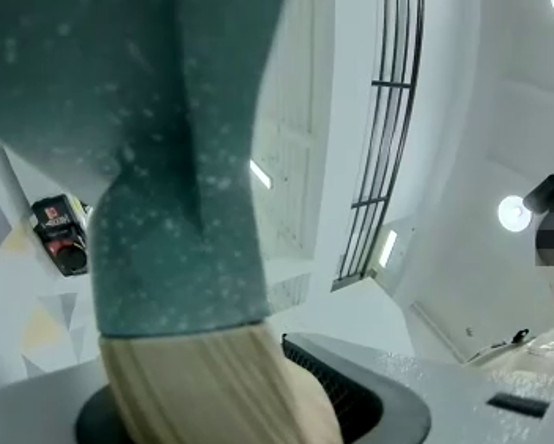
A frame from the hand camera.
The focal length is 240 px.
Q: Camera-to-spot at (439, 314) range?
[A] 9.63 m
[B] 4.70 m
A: [B]
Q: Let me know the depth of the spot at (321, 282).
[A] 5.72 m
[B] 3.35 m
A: [B]
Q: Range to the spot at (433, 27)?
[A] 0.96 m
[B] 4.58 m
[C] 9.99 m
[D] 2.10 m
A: [D]
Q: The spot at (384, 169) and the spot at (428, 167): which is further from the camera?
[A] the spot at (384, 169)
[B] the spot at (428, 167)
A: [B]
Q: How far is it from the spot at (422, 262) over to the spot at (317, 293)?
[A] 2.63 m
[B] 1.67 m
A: [A]
